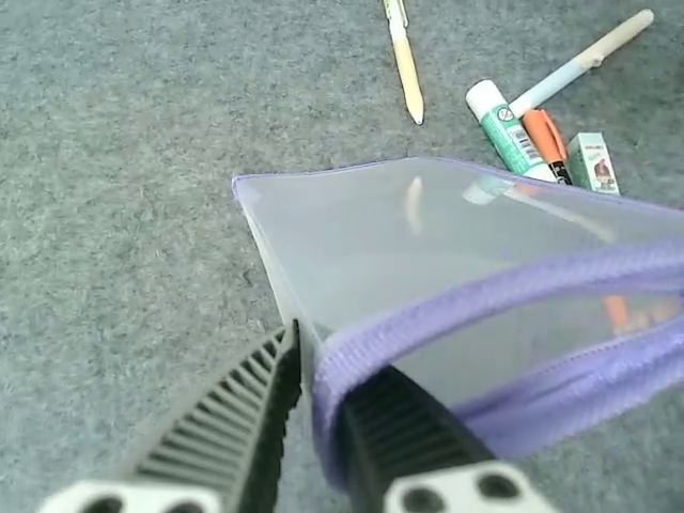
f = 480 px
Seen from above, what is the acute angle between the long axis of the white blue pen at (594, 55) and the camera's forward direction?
about 51°
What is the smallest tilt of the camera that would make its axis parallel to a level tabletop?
about 68°
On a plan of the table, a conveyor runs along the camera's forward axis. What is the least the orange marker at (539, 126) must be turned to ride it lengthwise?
about 17°
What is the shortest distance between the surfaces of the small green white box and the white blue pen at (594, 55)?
about 3.3 centimetres
